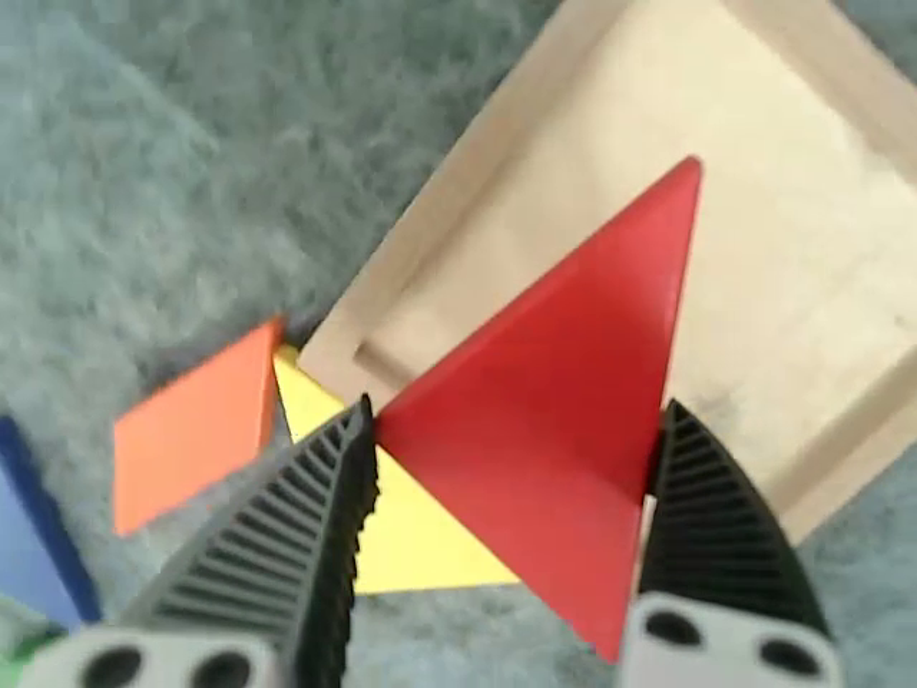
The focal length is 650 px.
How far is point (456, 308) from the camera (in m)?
0.139
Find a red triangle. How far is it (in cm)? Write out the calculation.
Pixel: (566, 373)
Endpoints: (431, 370), (660, 410)
Size in the image = √((660 - 431)² + (410 - 370)²) = 232 px
Physical size ≈ 3.7 cm
Distance = focal length × physical size / size in the image = 650 × 3.7 / 232 = 10.4 cm
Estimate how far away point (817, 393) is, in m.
0.143
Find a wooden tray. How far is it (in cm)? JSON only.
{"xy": [431, 201], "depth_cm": 13.1}
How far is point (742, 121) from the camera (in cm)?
12.4
